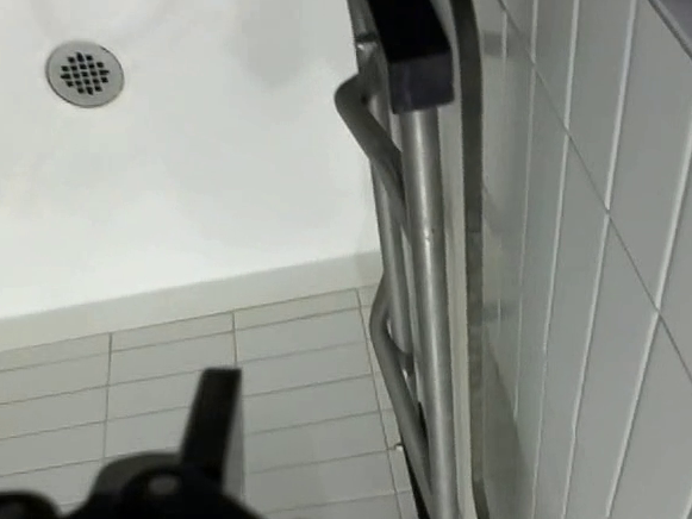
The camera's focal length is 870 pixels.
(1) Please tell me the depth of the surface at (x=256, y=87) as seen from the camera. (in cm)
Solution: 141.2
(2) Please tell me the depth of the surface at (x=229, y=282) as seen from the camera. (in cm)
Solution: 166.9
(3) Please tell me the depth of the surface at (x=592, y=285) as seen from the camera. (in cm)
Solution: 50.6
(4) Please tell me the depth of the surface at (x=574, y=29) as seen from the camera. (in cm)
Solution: 47.1
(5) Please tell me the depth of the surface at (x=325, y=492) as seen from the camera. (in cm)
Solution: 134.7
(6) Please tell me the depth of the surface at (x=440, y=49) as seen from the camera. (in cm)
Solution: 50.6
